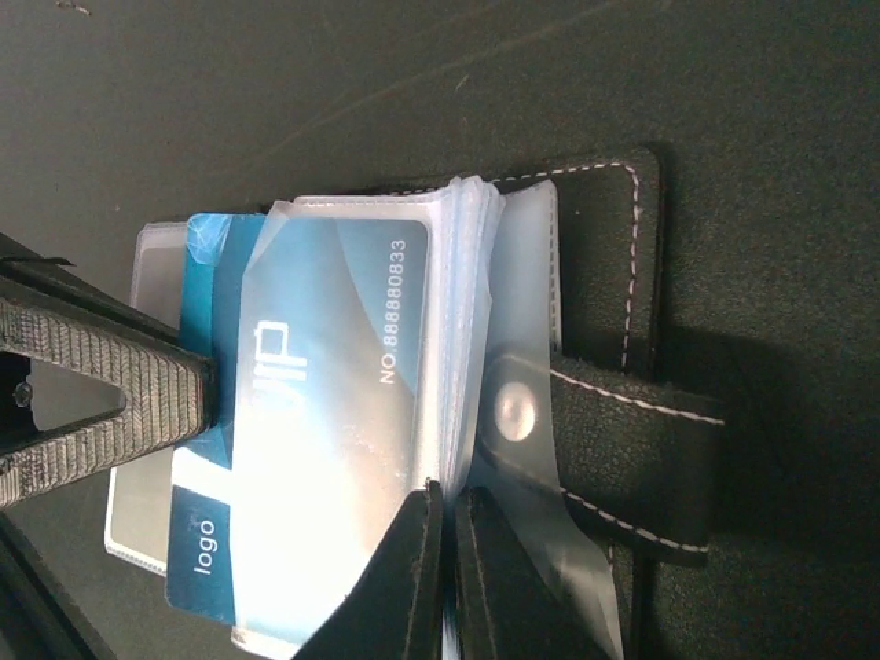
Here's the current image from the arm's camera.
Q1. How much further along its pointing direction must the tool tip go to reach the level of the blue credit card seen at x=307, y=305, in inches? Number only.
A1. 1.0

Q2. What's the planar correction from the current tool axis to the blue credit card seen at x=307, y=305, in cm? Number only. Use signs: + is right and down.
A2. (-2.8, -3.0)

